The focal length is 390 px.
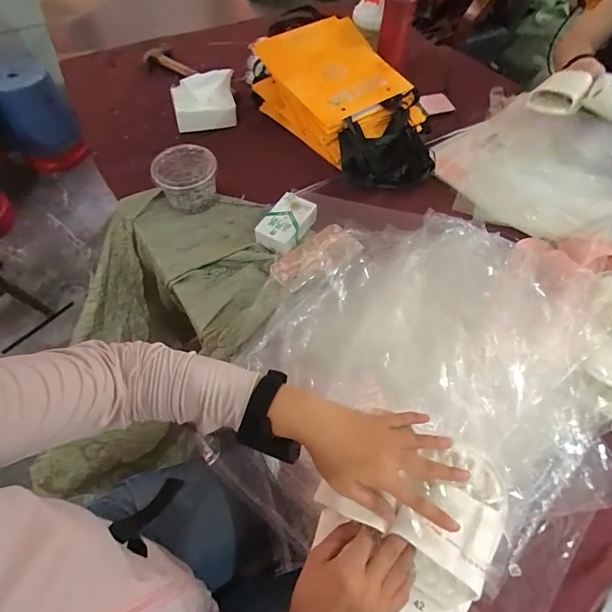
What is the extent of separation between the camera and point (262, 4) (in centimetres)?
121.8

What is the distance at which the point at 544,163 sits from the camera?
2.363 feet

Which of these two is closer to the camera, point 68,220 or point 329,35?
point 329,35

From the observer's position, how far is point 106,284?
77.1 cm

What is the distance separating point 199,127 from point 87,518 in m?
0.779

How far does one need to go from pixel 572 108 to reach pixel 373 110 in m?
0.381

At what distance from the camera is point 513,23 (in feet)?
4.789

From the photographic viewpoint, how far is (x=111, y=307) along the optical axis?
79.7 cm

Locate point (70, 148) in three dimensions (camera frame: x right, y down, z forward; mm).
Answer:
(-953, -635, 1560)

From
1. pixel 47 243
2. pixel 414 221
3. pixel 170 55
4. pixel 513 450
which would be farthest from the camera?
pixel 47 243

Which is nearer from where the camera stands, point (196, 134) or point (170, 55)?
point (196, 134)

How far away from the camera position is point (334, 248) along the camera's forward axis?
65.7 cm

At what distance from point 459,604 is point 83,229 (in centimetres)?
160.0

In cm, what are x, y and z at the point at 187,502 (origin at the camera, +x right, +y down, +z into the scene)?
(-16.4, 27.2, 53.3)

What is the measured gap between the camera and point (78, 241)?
1429 mm

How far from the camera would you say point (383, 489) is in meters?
0.362

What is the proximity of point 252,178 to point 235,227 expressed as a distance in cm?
24.6

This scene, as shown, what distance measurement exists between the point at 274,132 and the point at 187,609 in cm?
85.0

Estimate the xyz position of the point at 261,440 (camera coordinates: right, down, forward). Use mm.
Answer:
(-47, 144, 415)

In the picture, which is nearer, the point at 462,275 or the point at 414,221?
the point at 462,275

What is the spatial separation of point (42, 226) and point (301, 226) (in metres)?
1.226

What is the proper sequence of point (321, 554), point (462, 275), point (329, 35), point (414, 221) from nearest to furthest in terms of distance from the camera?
1. point (321, 554)
2. point (462, 275)
3. point (414, 221)
4. point (329, 35)

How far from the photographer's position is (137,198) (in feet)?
2.343
